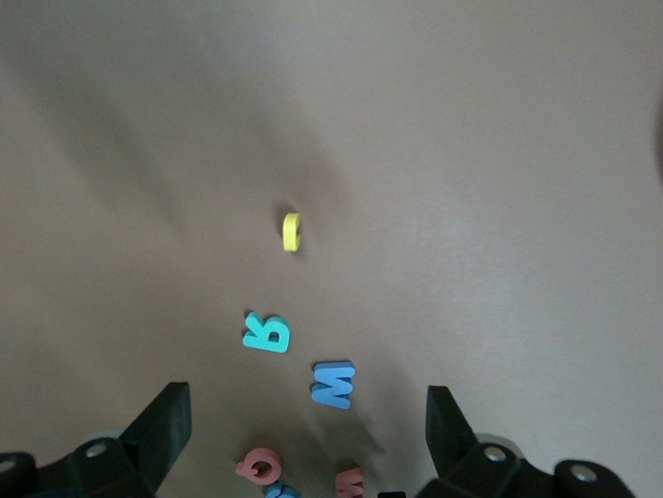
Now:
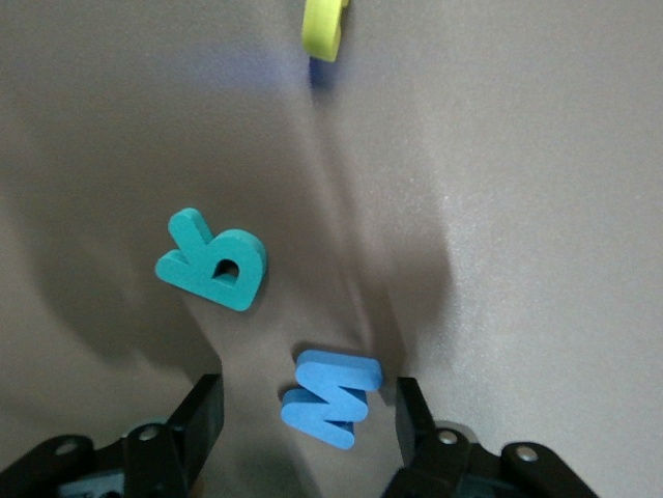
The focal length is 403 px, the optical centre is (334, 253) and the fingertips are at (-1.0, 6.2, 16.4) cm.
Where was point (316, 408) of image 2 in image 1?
[328, 390]
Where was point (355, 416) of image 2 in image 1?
[347, 391]
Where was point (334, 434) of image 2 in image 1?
[339, 402]
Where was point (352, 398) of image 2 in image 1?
[343, 382]
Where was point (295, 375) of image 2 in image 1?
[314, 376]
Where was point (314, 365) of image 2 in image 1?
[322, 370]
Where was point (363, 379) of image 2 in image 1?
[347, 371]
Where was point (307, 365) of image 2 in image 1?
[318, 371]
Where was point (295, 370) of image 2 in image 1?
[313, 374]
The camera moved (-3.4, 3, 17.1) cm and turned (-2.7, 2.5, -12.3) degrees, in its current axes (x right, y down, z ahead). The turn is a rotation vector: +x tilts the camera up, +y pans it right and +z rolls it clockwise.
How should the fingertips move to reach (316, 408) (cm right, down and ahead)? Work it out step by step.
Match in image 1: (328, 390)
Lens distortion: small
With the camera's turn undone = (328, 390) rotated by (2.7, -2.5, 12.3) degrees = (284, 363)
Disparity in y = 363 − 408 = -45 px
Pixels from centre = 363 − 253 = 110 px
Depth = (focal length × move down − pixels from centre × move ahead) ÷ disparity = (403 × 3 − 110 × 17.1) ÷ (-45) = (1209 − 1881) ÷ (-45) = -672 ÷ (-45) = 14.9 cm
Right of the camera = (x − centre x) × depth ÷ focal length = (316 − 334) × 14.9 ÷ 403 = -0.7 cm
Down from the camera = (y − centre y) × depth ÷ focal length = (408 − 253) × 14.9 ÷ 403 = 5.7 cm
Offset = (right, down, depth) − fingertips = (-0.7, 5.7, 14.9) − (-1.0, 6.2, 16.4) = (0.3, -0.5, -1.5) cm
Between the fingers? yes
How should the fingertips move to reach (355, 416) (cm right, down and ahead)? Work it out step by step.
Match in image 1: (347, 391)
Lens distortion: small
With the camera's turn undone = (347, 391) rotated by (2.7, -2.5, 12.3) degrees = (302, 368)
Disparity in x = 302 − 355 = -53 px
Pixels from centre = 302 − 334 = -32 px
Depth = (focal length × move right − pixels from centre × move ahead) ÷ disparity = (403 × (-3.4) − (-32) × 17.1) ÷ (-53) = (-1370.2 − (-547.2)) ÷ (-53) = -823 ÷ (-53) = 15.5 cm
Right of the camera = (x − centre x) × depth ÷ focal length = (355 − 334) × 15.5 ÷ 403 = 0.8 cm
Down from the camera = (y − centre y) × depth ÷ focal length = (416 − 253) × 15.5 ÷ 403 = 6.3 cm
Offset = (right, down, depth) − fingertips = (0.8, 6.3, 15.5) − (-1.0, 6.2, 16.4) = (1.8, 0.1, -0.9) cm
Between the fingers? yes
